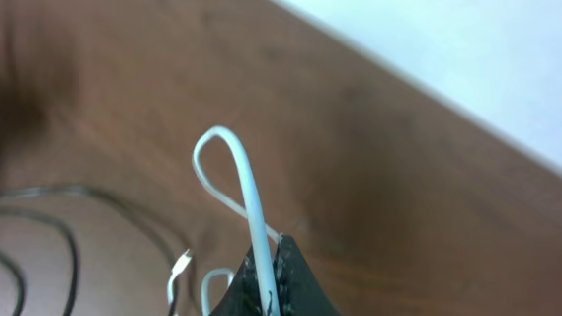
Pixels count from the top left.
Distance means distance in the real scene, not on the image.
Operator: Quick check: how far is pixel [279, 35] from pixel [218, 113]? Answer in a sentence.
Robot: distance from pixel [279, 35] to pixel [218, 113] is roughly 16.7 cm
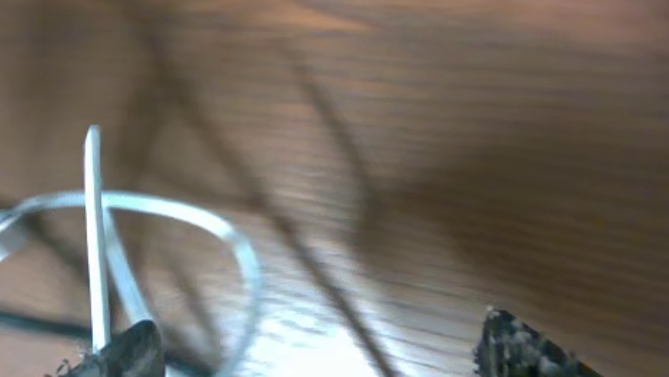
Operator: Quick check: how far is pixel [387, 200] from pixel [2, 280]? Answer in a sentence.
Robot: distance from pixel [387, 200] to pixel [2, 280] is roughly 17.2 cm
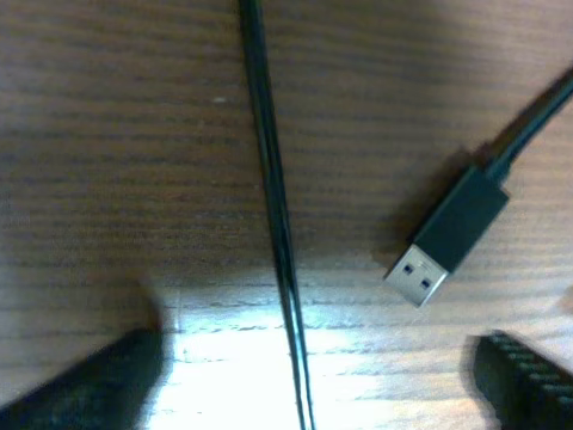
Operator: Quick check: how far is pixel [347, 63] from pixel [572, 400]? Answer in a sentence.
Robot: distance from pixel [347, 63] to pixel [572, 400] is roughly 8.2 cm
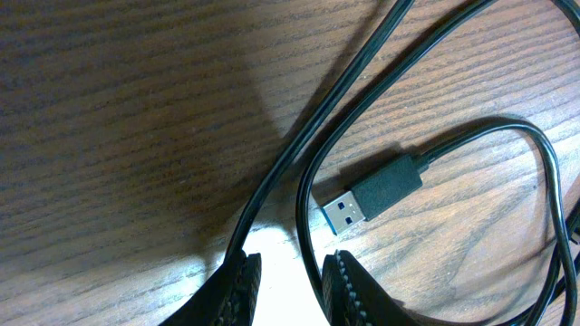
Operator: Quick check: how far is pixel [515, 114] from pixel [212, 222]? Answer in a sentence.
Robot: distance from pixel [515, 114] to pixel [212, 222] is roughly 13.8 cm
